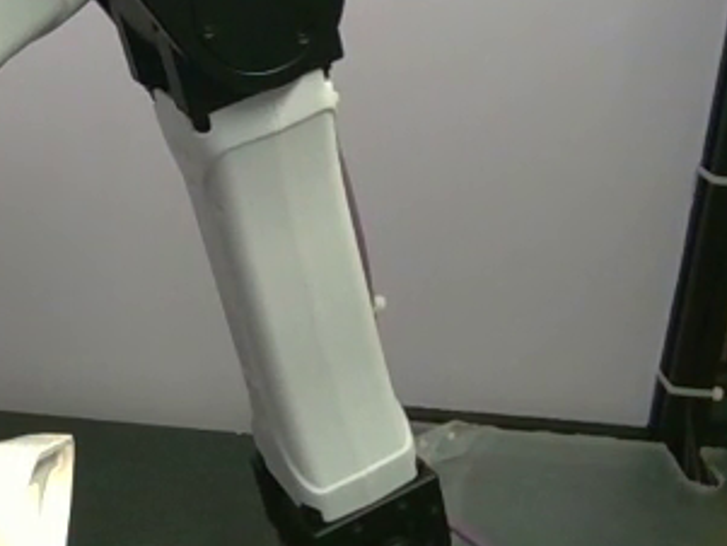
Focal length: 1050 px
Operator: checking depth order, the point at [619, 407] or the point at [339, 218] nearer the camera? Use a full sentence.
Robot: Of the point at [339, 218] and the point at [619, 407], the one nearer the lens is the point at [339, 218].
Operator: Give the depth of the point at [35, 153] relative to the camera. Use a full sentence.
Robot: The point at [35, 153] appears at a camera distance of 76.4 centimetres.
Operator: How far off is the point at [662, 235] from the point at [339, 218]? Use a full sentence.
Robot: A straight line from the point at [339, 218] to the point at [662, 235] would be 47.7 centimetres long.
